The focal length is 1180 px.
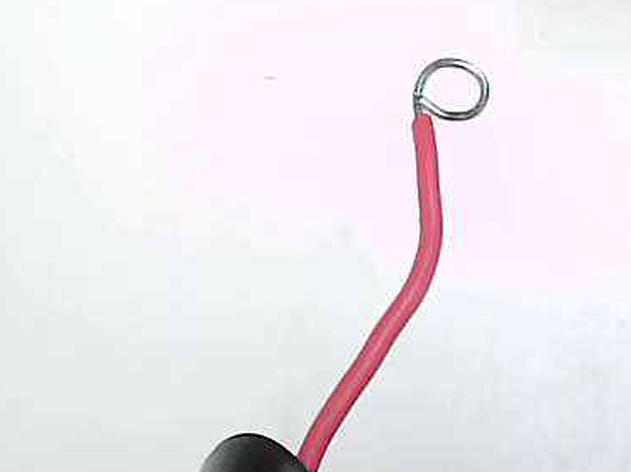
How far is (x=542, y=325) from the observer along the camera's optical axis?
0.243 m

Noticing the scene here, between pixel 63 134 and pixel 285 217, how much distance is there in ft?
0.191

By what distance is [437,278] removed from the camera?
250mm

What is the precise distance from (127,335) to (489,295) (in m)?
0.078

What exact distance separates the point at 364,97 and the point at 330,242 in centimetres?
3.8

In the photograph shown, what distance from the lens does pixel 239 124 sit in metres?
0.269

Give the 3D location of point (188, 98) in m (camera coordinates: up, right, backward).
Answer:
(0.032, -0.030, -0.272)

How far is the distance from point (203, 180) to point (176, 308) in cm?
3.2

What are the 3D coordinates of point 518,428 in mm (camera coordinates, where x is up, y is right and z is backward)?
(-40, 41, -234)

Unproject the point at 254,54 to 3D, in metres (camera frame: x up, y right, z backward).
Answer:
(0.043, -0.015, -0.277)

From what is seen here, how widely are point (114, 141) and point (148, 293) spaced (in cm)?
4.0

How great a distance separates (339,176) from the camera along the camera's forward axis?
0.858ft

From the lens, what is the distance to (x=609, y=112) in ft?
0.870

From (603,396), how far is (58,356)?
11.6 cm

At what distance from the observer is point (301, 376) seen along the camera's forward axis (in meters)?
0.241

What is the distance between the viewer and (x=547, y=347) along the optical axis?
241mm

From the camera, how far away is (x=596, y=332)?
0.242 metres

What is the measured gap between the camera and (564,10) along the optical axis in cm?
27.8
